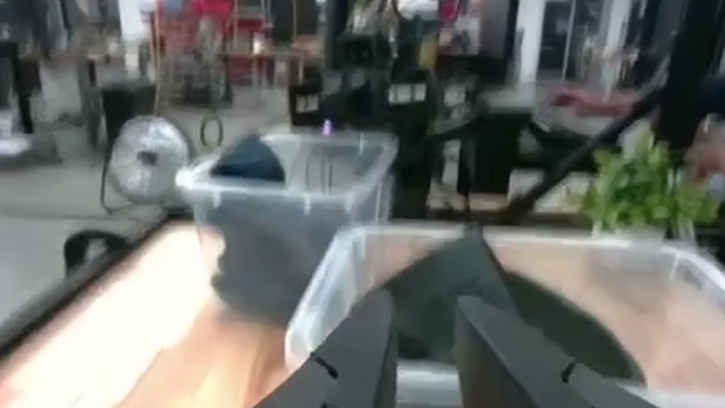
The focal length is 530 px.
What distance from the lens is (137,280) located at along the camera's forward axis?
0.584m

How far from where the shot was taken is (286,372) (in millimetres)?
448

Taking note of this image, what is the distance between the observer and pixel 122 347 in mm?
478

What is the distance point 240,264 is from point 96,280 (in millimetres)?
208

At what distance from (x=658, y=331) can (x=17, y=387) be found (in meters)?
0.506

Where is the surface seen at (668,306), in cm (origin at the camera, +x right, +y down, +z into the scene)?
(22.6, 7.6, 37.9)

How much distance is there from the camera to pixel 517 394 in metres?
0.069

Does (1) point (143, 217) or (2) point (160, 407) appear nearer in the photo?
(2) point (160, 407)

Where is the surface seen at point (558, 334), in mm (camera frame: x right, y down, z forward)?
(119, 79, 315)

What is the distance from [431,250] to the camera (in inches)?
14.35

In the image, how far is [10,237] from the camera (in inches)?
96.83

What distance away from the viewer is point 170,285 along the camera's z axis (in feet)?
1.895

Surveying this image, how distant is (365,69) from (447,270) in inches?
12.00

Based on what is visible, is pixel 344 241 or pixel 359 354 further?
pixel 344 241

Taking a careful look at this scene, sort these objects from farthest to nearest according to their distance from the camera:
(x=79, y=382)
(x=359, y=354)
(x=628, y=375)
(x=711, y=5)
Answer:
(x=711, y=5) → (x=79, y=382) → (x=628, y=375) → (x=359, y=354)

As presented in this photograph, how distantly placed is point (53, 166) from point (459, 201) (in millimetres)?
3291

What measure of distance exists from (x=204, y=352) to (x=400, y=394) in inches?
12.00

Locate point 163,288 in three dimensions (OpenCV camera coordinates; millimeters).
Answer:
(-211, 90, 570)

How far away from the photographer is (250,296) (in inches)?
19.50

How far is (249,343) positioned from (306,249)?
102 millimetres

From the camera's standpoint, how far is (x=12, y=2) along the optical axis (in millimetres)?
3354

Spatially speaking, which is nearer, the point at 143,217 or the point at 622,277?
the point at 622,277

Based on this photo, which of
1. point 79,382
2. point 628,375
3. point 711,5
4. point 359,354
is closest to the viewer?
point 359,354
